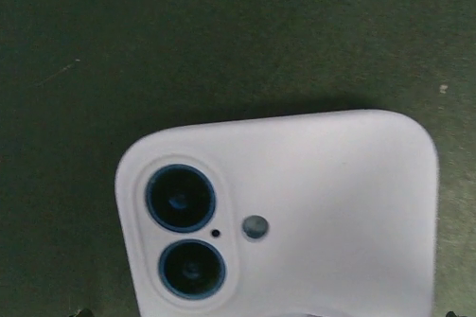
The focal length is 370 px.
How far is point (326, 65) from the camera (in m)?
0.088
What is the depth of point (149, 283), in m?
0.091
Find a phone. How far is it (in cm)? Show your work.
Location: (279, 235)
Endpoints: (131, 270), (433, 270)
Size in the image = 433 − 131 = 302 px
Physical size ≈ 7.4 cm
Depth = focal length × physical size ÷ size in the image = 370 × 7.4 ÷ 302 = 9.1 cm
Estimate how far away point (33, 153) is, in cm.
9.3
